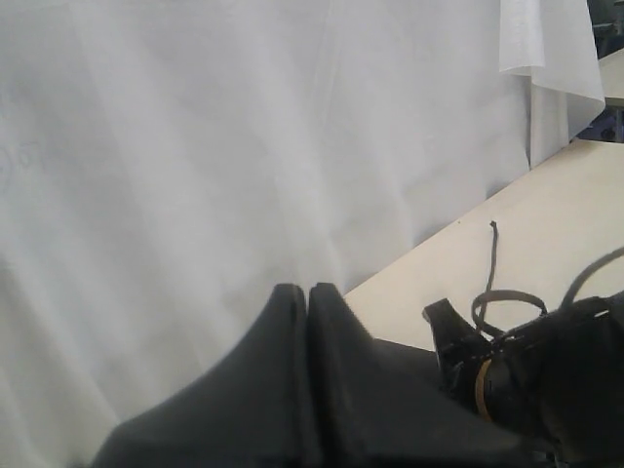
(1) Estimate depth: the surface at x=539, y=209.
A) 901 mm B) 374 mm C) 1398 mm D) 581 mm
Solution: A)
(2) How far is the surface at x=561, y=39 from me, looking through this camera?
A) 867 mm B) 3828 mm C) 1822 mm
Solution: A)
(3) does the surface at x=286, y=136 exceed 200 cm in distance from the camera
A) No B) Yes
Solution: A)
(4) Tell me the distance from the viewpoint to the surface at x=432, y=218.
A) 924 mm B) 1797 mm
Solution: A)
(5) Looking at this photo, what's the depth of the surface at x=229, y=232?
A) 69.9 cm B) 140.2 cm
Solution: A)
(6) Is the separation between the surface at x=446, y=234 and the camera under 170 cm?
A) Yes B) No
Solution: A)
